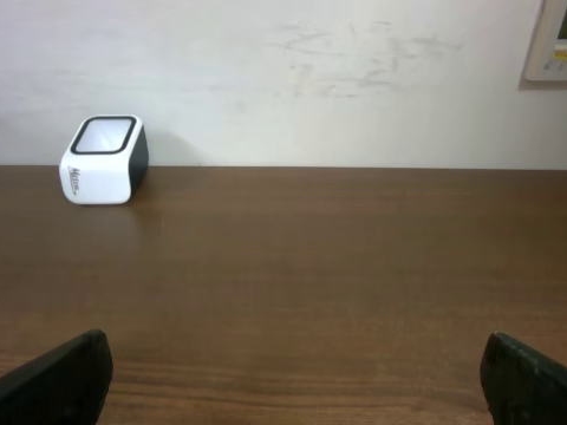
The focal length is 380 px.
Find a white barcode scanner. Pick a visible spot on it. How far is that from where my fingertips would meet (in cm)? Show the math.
Where the fingertips would meet: at (293, 352), depth: about 9.5 cm
White barcode scanner: at (104, 159), depth: about 49.1 cm
Ahead = object depth - fingertip depth = 49.1 - 9.5 = 39.6 cm
Right of the fingertips: about -24.4 cm
Down from the fingertips: about -10.1 cm
Total distance = sqrt(ahead^2 + right^2 + down^2) = sqrt(39.6^2 + (-24.4)^2 + (-10.1)^2) = 47.6 cm
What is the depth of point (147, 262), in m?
0.403
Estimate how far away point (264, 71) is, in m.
0.560
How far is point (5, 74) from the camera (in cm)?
57.4
